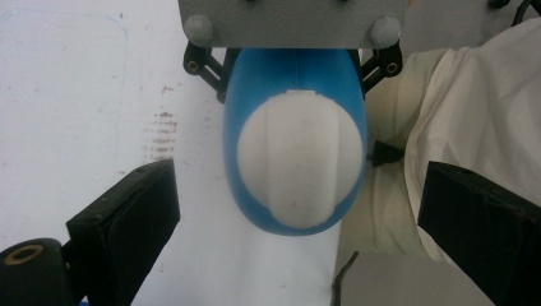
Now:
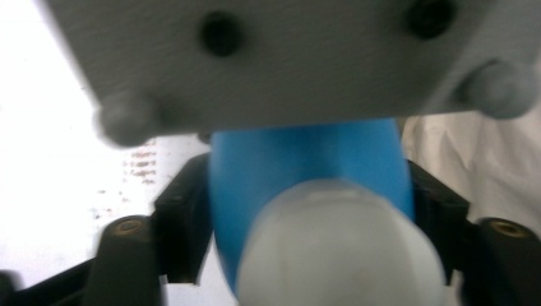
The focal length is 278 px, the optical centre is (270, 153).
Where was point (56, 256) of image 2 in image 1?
hidden
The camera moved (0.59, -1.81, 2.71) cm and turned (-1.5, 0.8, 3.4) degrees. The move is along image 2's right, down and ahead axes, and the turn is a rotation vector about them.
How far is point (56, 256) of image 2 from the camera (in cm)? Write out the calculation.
In image 1: hidden, so can't triangulate
Depth ≈ 33.4 cm
